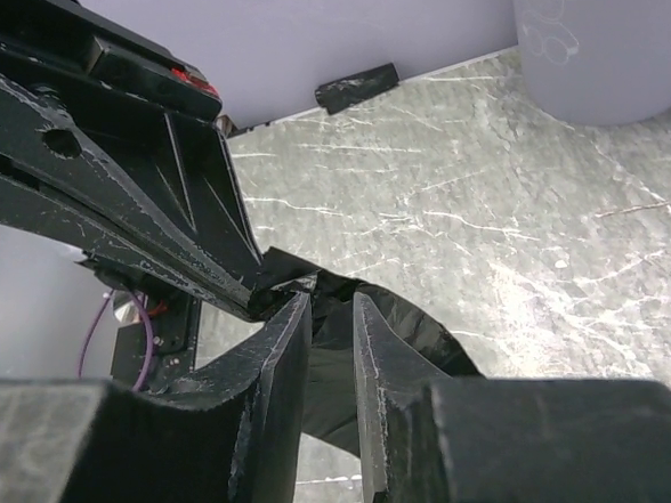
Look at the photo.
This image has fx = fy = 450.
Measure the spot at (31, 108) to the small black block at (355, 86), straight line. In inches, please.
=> 23.5 in.
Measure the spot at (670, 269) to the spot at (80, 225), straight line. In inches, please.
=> 18.9 in.
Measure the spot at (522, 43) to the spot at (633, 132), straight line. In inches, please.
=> 6.3 in.
